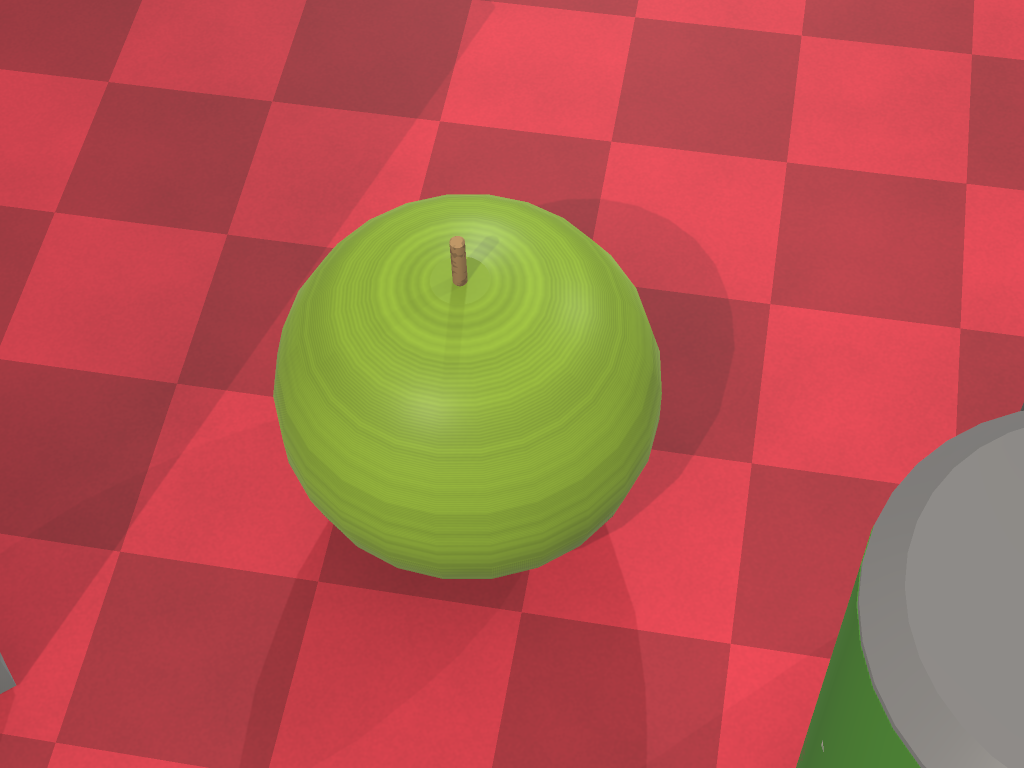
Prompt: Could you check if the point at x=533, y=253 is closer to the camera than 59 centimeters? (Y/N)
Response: Y

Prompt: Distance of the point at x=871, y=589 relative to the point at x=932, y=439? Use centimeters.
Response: 16.9 centimeters

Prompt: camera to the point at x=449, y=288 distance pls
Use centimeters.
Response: 28.3 centimeters

